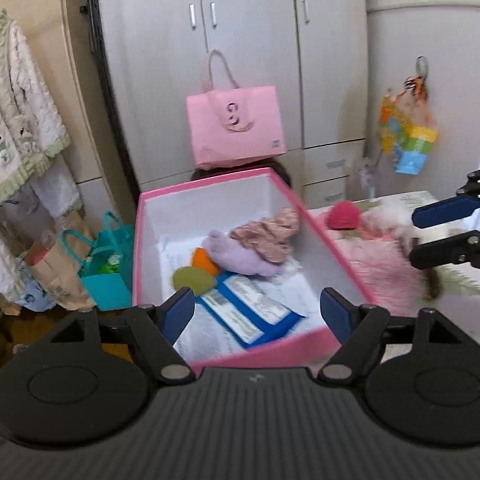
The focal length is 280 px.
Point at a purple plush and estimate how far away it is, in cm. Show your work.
Pixel: (225, 250)
Opposite edges: (203, 240), (272, 276)
Apparent size = sqrt((272 - 203)^2 + (276 - 240)^2) = 78 px
True size: about 10.1 cm
Distance from the camera = focal length * true size / apparent size = 280 * 10.1 / 78 = 36.3 cm
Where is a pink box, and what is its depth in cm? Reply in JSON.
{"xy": [176, 217], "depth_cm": 43.0}
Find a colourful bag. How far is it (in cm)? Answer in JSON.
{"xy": [108, 285], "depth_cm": 86.0}
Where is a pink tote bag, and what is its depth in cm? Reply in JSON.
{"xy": [235, 127], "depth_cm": 90.0}
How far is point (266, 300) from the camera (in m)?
0.33
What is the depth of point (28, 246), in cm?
109.0
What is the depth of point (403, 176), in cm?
102.8
